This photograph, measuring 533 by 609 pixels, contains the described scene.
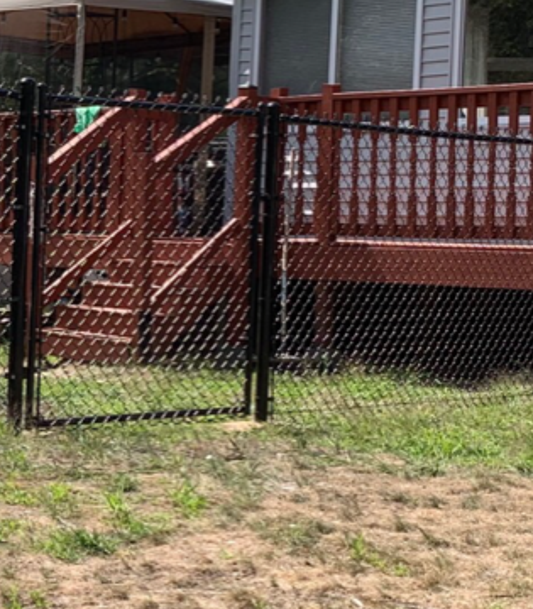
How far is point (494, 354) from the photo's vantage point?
1018 cm

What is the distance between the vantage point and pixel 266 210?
691 centimetres

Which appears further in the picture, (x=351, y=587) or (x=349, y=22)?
(x=349, y=22)

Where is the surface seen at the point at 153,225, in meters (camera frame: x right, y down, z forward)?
(-0.80, -0.56, 9.84)

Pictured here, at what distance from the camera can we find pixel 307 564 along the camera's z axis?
4392 millimetres

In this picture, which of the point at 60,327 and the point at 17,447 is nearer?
the point at 17,447

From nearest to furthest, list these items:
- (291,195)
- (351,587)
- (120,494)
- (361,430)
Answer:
(351,587) < (120,494) < (361,430) < (291,195)

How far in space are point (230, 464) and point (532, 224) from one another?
12.9 ft

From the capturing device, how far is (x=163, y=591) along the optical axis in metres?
4.04

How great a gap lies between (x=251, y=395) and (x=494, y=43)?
5.25m

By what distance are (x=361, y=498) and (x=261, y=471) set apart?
23.1 inches

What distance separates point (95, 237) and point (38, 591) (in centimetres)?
631

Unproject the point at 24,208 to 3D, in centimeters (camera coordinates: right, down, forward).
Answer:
(-109, -43, 622)

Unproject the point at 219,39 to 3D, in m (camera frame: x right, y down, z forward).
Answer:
(-0.54, -3.00, 15.82)

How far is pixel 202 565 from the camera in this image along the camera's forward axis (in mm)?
4319

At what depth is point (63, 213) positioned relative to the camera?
10640mm

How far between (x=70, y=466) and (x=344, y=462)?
1225mm

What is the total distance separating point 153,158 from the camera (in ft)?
32.0

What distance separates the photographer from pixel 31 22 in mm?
15473

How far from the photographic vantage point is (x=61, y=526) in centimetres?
471

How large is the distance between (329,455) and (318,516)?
1248mm

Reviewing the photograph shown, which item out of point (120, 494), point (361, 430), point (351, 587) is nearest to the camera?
point (351, 587)

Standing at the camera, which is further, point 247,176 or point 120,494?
point 247,176
